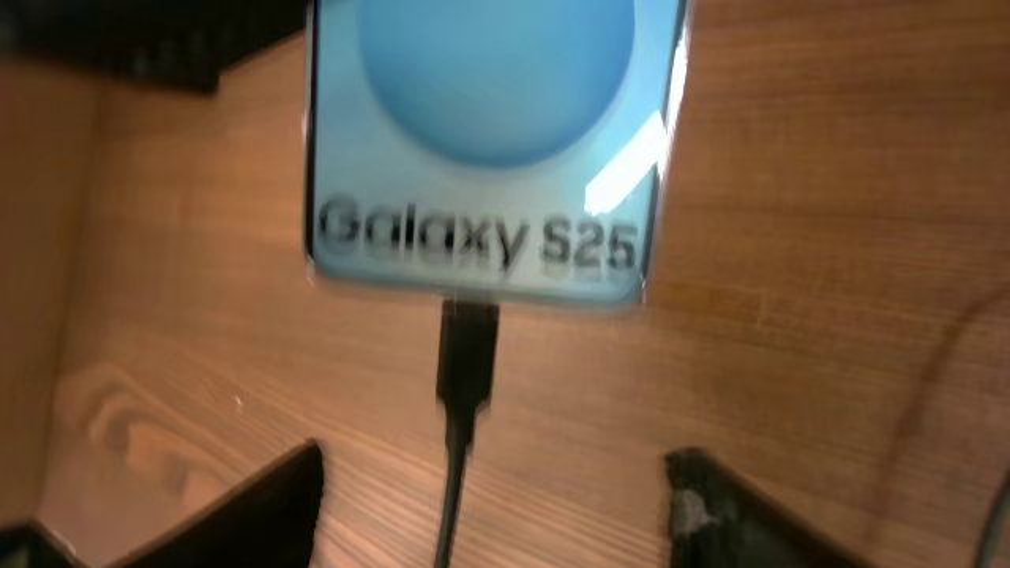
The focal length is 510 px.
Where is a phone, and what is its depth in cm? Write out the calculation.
Pixel: (496, 104)
Edge pixels: (307, 146), (668, 153)
Size in pixels = sqrt((668 - 307)^2 + (153 - 146)^2) = 361 px
True size ≈ 7.1 cm
Depth = focal length * true size / size in pixels = 510 * 7.1 / 361 = 10.0 cm
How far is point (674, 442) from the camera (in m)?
0.275
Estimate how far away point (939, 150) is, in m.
0.228
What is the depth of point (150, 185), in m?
0.589
